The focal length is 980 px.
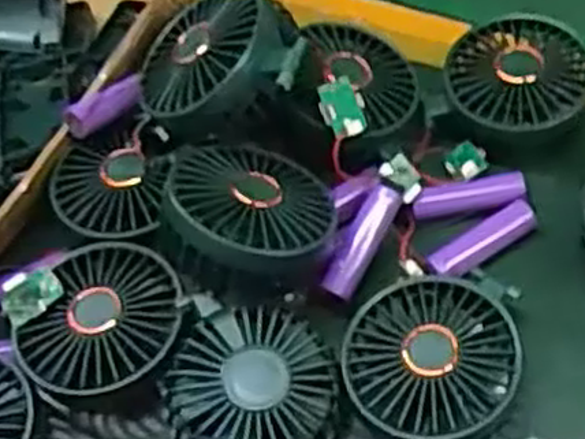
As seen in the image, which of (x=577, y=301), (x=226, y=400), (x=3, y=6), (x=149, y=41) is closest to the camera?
(x=226, y=400)

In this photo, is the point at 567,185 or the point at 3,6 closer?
the point at 567,185

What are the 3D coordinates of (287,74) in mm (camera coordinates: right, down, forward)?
(-2, -74, 500)

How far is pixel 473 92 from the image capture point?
0.559m

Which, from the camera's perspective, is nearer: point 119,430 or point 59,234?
point 119,430

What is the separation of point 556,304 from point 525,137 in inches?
3.95

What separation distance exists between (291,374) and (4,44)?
0.321 metres

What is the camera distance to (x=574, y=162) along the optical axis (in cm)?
55.9

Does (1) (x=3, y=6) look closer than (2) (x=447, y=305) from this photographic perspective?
No

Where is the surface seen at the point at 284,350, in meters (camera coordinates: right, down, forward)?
(-0.003, 0.064, 0.478)

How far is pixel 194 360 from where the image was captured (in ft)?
1.579

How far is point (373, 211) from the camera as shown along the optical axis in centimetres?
54.2

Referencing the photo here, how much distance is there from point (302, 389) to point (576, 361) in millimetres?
152

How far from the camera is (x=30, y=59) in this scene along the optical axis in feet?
2.142

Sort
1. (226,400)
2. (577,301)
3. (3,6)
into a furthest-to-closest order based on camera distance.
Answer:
1. (3,6)
2. (577,301)
3. (226,400)

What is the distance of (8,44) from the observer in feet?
2.157

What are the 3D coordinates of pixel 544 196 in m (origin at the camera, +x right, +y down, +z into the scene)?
(0.144, -0.013, 0.544)

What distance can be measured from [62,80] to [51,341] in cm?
19.9

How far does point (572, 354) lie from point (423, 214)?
0.376 ft

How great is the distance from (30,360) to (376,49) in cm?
25.9

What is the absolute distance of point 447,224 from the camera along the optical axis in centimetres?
55.0

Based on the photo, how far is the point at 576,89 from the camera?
0.552 meters

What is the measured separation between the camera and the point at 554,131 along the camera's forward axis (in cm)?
55.2
